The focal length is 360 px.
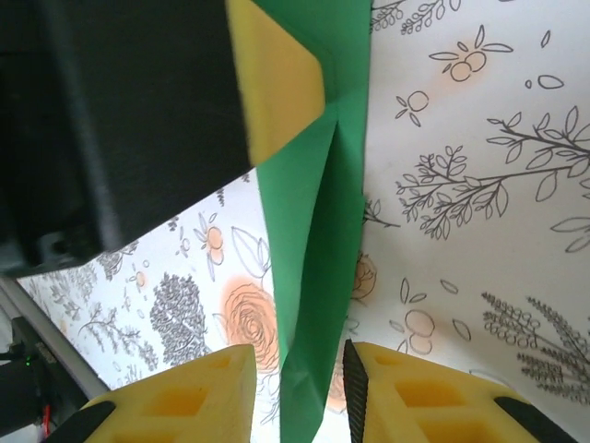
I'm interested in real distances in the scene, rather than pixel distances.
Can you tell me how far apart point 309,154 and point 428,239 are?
49 millimetres

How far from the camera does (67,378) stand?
0.317 meters

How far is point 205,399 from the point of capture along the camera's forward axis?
66mm

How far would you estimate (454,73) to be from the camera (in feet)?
0.310

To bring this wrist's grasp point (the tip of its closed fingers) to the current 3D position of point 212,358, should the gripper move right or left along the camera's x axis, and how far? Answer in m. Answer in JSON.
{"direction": "left", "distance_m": 0.020}

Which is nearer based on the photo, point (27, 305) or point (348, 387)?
point (348, 387)

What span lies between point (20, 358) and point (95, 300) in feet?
0.557

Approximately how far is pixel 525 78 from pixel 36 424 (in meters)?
0.458

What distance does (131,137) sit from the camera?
0.068 meters

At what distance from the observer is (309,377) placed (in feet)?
0.430

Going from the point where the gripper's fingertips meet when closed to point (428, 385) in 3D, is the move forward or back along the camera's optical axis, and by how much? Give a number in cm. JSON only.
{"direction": "back", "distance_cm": 2.3}

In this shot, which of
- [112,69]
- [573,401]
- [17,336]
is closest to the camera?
[112,69]

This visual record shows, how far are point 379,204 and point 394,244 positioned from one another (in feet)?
0.043

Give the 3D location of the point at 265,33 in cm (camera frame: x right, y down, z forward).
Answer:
(-0.7, -4.1, 7.8)

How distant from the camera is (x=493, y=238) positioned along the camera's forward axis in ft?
0.302

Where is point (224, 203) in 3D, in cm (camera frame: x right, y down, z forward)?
(-3.3, -0.8, 16.0)

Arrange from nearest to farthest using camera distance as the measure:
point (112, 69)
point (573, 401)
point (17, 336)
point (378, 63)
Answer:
1. point (112, 69)
2. point (573, 401)
3. point (378, 63)
4. point (17, 336)

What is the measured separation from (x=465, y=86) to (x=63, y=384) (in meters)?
0.379

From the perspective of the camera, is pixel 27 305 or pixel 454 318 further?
pixel 27 305

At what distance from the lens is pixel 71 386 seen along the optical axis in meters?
0.310

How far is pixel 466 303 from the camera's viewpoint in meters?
0.098

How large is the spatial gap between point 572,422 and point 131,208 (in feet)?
0.366

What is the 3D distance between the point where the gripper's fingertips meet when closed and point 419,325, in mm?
38

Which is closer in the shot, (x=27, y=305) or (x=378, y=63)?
(x=378, y=63)

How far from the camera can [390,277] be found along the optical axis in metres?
0.112

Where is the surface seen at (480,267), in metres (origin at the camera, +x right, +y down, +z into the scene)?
(0.048, 0.012, 0.095)

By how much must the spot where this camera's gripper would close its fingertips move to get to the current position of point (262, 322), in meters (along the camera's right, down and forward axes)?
(-0.016, 0.007, 0.058)
